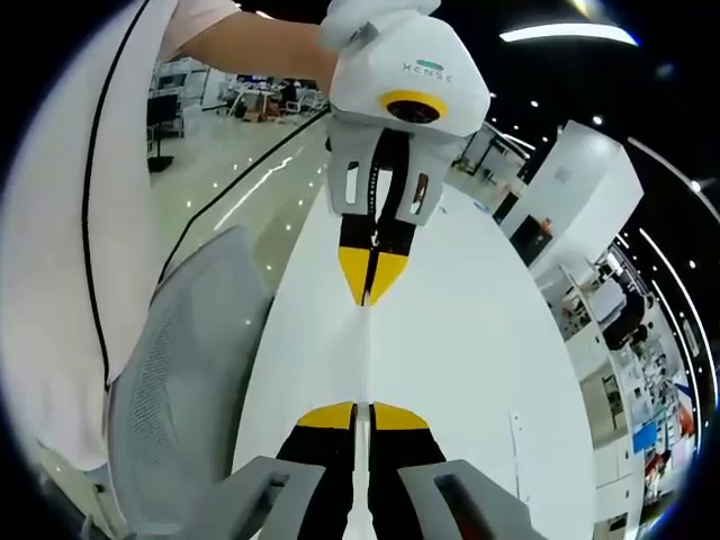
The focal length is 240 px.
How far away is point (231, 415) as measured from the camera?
0.280 meters

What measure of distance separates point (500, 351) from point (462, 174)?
591.0 cm

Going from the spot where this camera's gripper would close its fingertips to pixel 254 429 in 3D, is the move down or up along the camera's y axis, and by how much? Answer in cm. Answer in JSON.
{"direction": "down", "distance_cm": 14.6}

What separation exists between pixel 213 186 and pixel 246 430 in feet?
9.052

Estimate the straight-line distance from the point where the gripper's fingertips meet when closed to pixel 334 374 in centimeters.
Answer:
27.6

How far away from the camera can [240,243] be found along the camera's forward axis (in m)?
0.345

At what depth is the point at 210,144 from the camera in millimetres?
2809

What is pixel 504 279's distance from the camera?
88.2cm

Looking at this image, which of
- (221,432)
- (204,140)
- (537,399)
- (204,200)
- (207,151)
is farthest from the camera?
(204,140)

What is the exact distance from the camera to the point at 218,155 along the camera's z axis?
8.570 ft

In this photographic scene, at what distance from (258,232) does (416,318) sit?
1895 millimetres

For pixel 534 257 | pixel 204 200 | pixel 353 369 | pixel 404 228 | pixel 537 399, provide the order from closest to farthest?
pixel 404 228 < pixel 353 369 < pixel 537 399 < pixel 204 200 < pixel 534 257

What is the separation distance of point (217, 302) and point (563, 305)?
3.540m

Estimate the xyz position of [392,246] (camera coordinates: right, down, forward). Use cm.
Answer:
(2.1, -2.9, 15.8)

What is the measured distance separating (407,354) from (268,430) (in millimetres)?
300

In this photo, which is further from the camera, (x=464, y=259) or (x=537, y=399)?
(x=464, y=259)

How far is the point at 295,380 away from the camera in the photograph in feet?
1.149

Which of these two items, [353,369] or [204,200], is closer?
[353,369]

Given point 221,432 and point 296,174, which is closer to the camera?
point 221,432

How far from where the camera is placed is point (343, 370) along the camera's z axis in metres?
0.393

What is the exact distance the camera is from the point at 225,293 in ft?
1.067

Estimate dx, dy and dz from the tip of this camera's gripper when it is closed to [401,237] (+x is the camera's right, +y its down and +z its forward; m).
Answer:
(0.015, -0.090, 0.028)

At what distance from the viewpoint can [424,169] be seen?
0.130 m

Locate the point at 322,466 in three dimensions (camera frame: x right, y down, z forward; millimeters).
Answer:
(-11, 52, 55)

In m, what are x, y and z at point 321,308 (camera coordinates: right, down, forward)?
(-0.079, 0.038, 0.463)

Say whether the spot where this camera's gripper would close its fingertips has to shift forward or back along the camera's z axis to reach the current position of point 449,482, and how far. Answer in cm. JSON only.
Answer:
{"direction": "back", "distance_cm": 7.9}

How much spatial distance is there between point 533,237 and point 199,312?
2.888m
